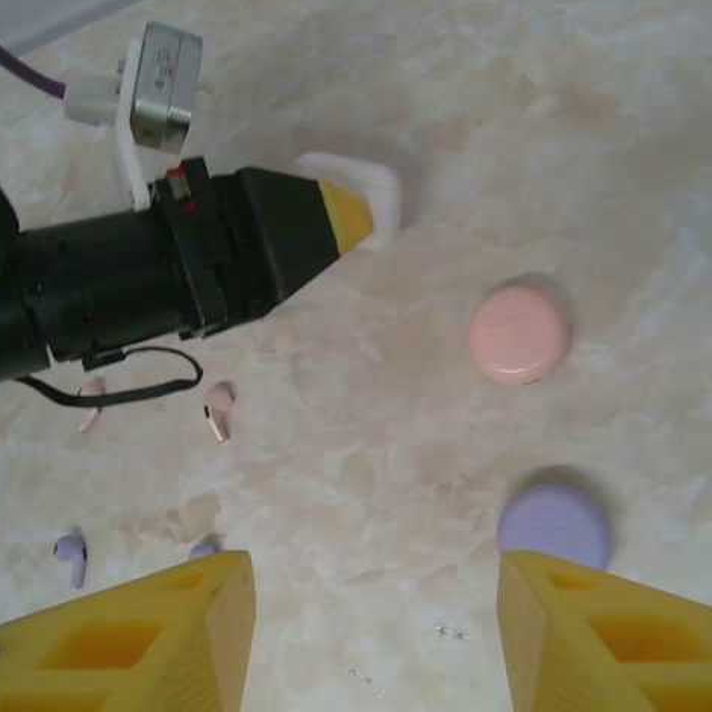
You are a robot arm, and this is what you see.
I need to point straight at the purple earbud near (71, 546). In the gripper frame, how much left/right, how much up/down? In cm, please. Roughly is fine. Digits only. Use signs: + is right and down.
(-19, 20)
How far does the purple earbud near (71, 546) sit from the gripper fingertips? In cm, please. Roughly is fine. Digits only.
35
